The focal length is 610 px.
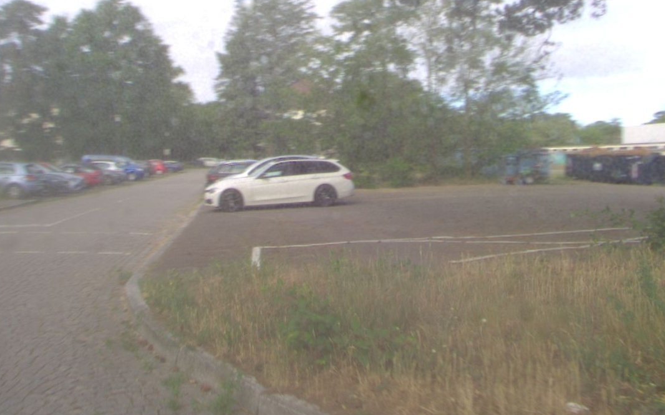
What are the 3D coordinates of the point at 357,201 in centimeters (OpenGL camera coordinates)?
(79, 20, -2011)

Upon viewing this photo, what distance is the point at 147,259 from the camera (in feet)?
32.2

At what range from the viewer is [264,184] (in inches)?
711

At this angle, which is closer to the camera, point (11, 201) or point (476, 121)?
point (11, 201)

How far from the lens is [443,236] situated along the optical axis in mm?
11238

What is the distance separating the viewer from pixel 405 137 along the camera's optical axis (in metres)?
28.8

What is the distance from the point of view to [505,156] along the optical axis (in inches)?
1216

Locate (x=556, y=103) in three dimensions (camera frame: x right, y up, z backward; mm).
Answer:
(10239, 4616, -28062)

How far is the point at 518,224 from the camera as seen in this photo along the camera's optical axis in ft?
41.3

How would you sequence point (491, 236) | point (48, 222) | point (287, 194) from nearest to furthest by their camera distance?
point (491, 236) < point (48, 222) < point (287, 194)

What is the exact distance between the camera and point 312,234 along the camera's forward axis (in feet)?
38.6

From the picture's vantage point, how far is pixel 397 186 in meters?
26.5

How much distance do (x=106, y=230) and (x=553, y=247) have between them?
9121 mm

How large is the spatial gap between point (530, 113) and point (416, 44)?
5970 millimetres

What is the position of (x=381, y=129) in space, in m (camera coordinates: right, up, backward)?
(2.28, 3.49, -28.31)

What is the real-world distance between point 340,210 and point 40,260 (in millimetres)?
9225

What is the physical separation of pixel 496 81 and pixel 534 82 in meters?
2.26

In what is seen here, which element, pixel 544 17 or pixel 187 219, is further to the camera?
pixel 187 219

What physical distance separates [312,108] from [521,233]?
16.2m

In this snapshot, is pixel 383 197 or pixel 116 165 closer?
pixel 383 197

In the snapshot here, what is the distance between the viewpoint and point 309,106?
25941 mm

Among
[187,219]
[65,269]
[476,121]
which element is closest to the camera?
[65,269]

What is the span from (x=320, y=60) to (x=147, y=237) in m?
17.5
